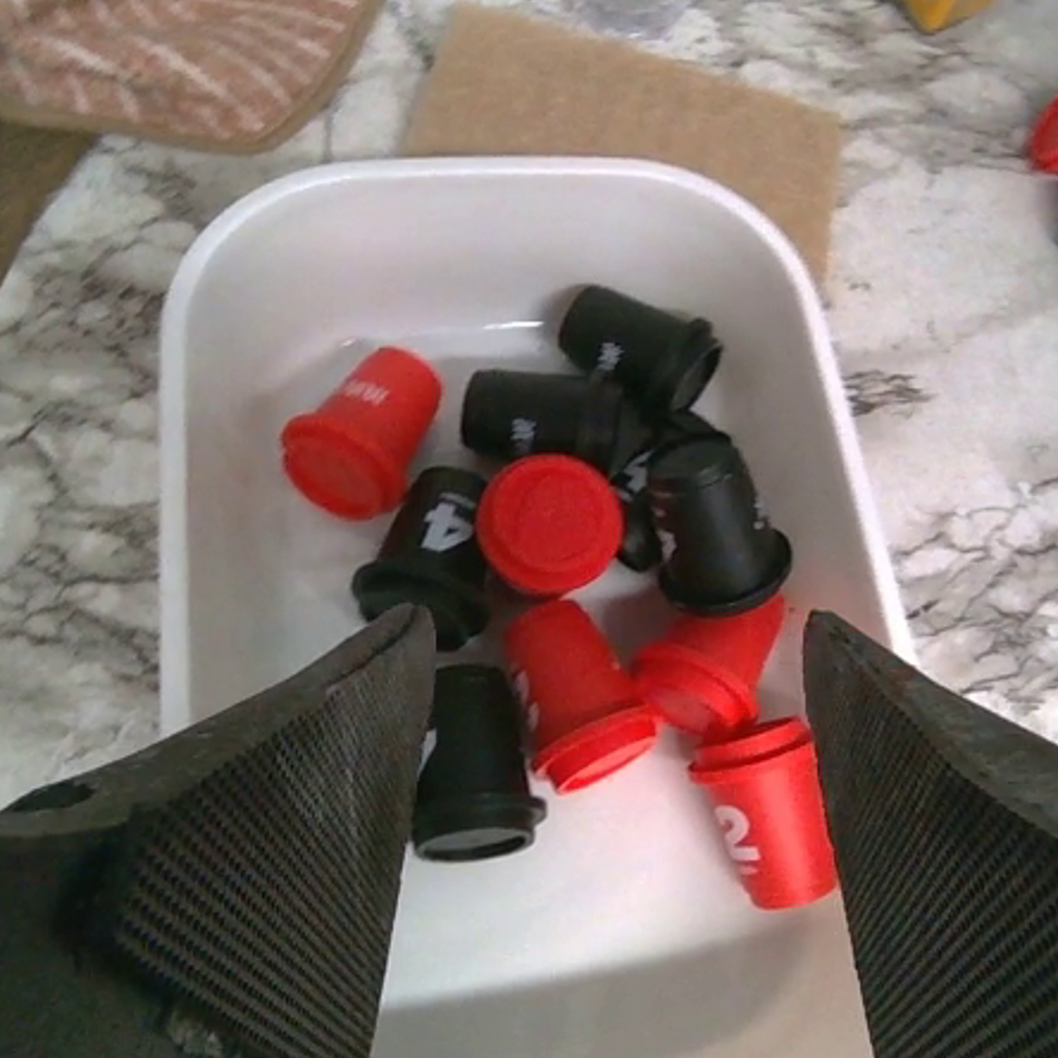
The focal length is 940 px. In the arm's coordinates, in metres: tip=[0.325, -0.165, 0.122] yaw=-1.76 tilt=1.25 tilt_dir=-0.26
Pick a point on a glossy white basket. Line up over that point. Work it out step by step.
Glossy white basket: at (604, 954)
Where the gripper would land: (531, 717)
Offset right in the image: about 0.023 m
Offset up in the image: about -0.057 m
Image right, in the arm's axes = (cos(yaw), sin(yaw)) = (cos(-1.76), sin(-1.76)) = (-0.188, -0.982)
Image up, in the arm's axes = (-sin(yaw), cos(yaw)) = (0.982, -0.188)
Move = offset right * image right + offset up * image up = 0.023 * (-0.188, -0.982) + (-0.057) * (0.982, -0.188) = (-0.060, -0.012) m
New position = tip + move = (0.325, -0.165) + (-0.060, -0.012) = (0.265, -0.177) m
Distance to move = sqrt((-0.060)^2 + (-0.012)^2) = 0.061 m
Lined up already (within 0.02 m)? 0.061 >= 0.02, so no
